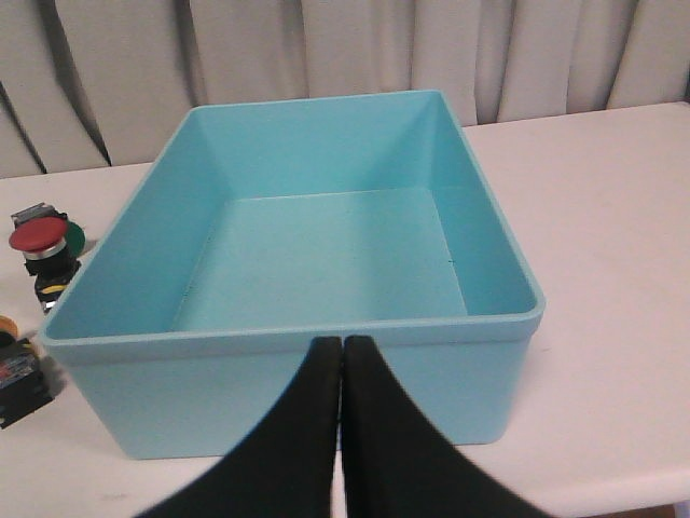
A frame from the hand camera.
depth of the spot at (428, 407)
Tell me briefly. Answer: I'd say 28.0cm.
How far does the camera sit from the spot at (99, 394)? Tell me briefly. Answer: The depth is 26.9cm.
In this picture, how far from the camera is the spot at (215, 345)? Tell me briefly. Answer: 24.6cm, roughly.
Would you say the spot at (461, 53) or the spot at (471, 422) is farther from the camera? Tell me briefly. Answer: The spot at (461, 53) is the more distant one.
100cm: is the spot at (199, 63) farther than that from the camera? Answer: No.
